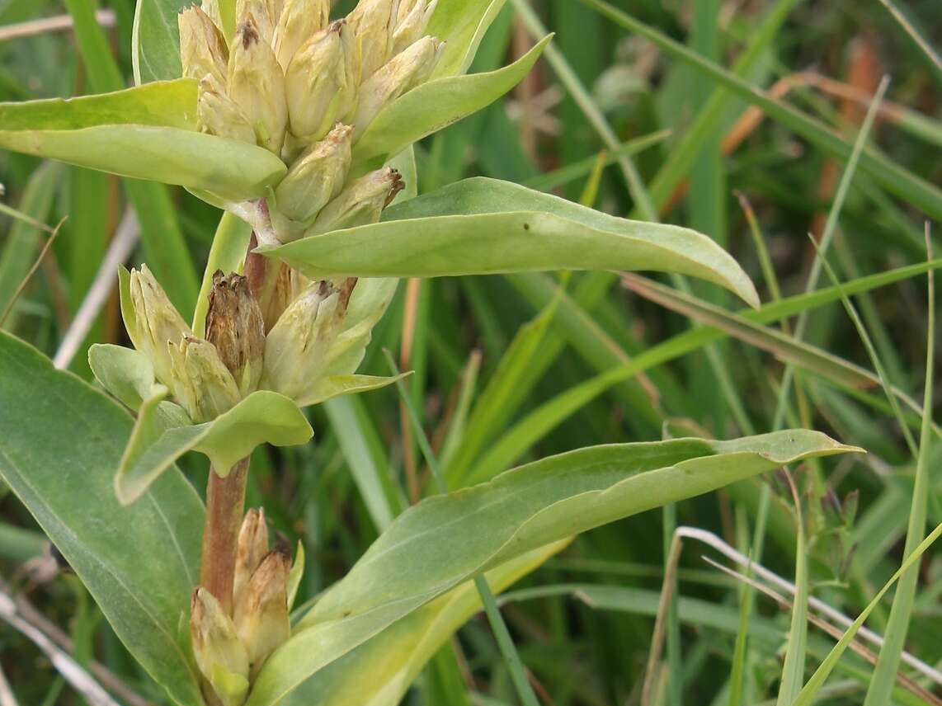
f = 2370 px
(1) Depth to the green lance-shaped leaf at (32, 425), please. Tell me briefly.
Solution: Roughly 14.0 inches.
(2) What is the depth value of the brown-tipped bud at (256, 84)? Tell me briefly.
Solution: Roughly 12.4 inches.
(3) ok so the flower bud cluster at (308, 82) and the gentian plant at (193, 524), which one is further away from the camera in this shot
Answer in a sentence.
Solution: It's the gentian plant.
